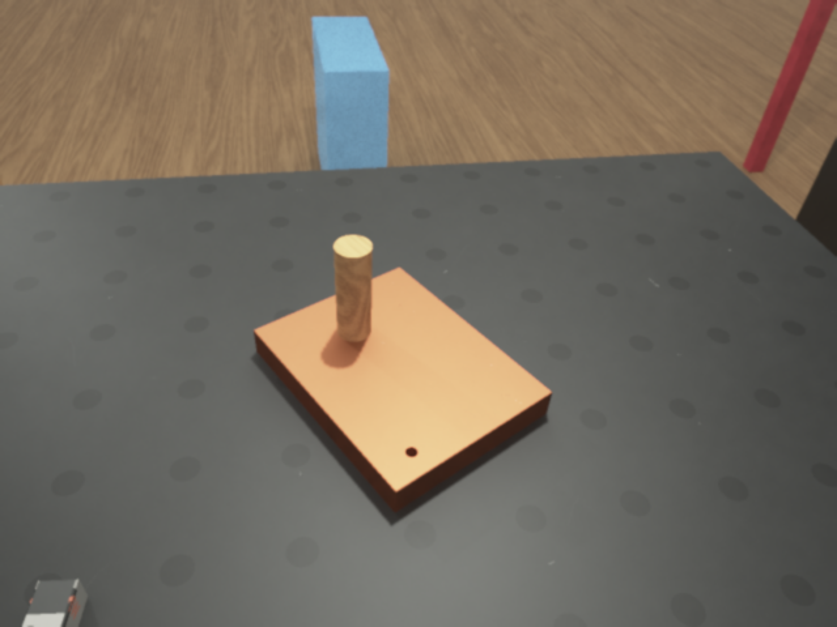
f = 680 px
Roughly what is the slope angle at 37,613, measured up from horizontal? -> 0°
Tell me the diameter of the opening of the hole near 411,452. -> 0.7 centimeters
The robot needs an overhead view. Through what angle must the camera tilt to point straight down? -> 49°
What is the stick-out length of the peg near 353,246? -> 6.3 centimeters
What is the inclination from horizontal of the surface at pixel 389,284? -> 0°
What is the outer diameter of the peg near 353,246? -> 2.1 centimeters
